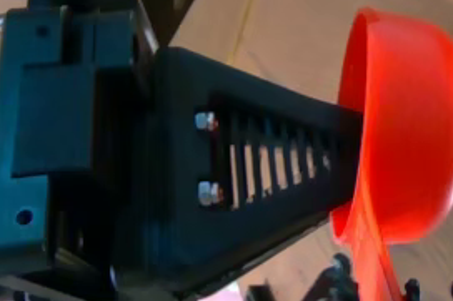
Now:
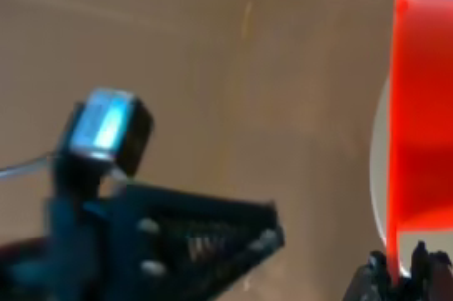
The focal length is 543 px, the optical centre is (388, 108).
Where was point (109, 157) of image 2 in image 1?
moved
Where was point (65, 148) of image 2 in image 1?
moved
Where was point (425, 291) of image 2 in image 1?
on the gripper
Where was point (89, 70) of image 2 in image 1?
out of view
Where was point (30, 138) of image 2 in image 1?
out of view
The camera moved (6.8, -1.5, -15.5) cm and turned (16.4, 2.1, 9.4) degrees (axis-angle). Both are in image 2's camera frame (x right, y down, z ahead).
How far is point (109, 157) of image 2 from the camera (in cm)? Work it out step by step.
Same point in image 1: it moved, so can't triangulate
Depth ≈ 29.0 cm
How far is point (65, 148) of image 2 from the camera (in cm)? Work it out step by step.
Same point in image 1: it moved, so can't triangulate
Depth ≈ 28.6 cm
